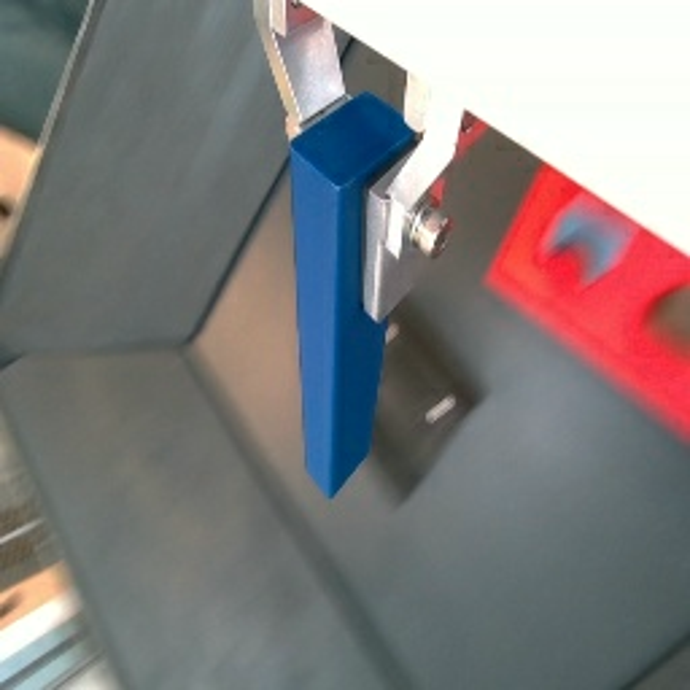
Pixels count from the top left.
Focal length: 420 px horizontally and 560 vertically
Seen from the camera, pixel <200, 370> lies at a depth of 54cm.
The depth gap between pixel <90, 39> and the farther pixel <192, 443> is 10cm.
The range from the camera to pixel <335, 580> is 46cm.
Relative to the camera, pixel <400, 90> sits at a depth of 42cm.
